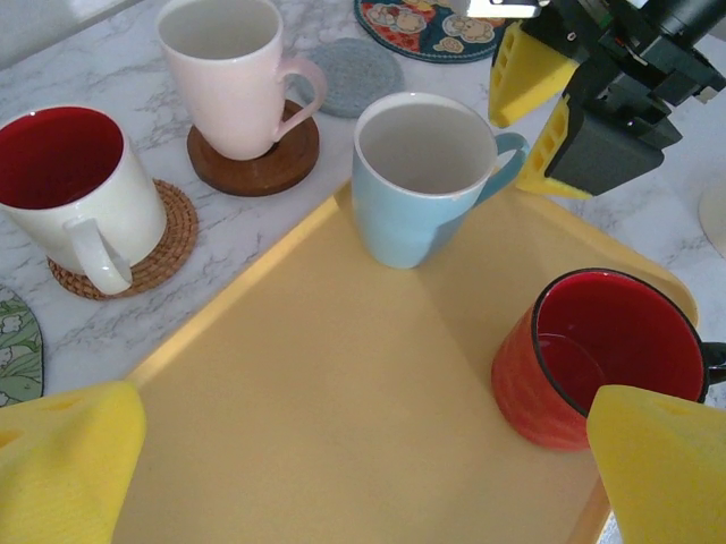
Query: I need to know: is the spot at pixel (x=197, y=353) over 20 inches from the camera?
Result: no
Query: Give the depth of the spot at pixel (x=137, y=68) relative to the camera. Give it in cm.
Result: 42.0 centimeters
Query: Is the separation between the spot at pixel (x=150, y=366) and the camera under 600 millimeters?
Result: yes
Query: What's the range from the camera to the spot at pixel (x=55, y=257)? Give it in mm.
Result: 283 millimeters
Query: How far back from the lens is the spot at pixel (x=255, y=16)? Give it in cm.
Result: 31.0 centimeters
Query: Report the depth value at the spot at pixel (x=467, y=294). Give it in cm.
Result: 32.5 centimeters
